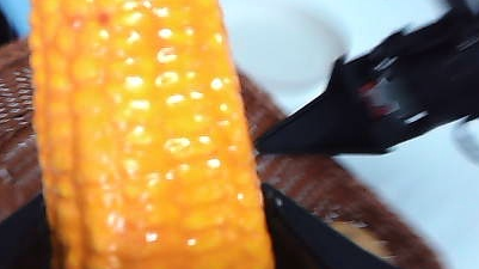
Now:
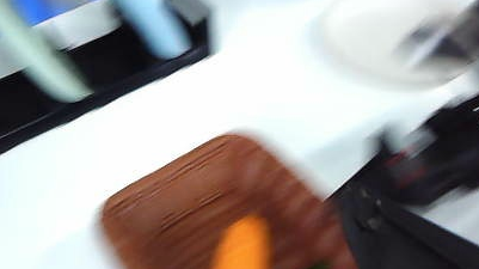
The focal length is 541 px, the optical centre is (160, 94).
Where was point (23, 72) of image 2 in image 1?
out of view
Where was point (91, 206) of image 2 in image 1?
out of view
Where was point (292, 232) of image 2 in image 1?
hidden
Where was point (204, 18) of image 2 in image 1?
hidden
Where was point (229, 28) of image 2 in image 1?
hidden
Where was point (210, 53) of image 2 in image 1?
hidden
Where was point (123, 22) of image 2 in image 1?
out of view
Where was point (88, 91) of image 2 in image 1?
out of view
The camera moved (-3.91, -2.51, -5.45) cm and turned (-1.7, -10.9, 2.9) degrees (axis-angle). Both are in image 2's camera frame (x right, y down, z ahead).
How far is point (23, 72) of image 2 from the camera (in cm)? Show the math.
Same point in image 1: out of view, so can't triangulate
Depth by eye: about 75.5 cm
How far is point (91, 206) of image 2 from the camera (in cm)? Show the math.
Same point in image 1: out of view, so can't triangulate
Depth by eye: about 60.9 cm
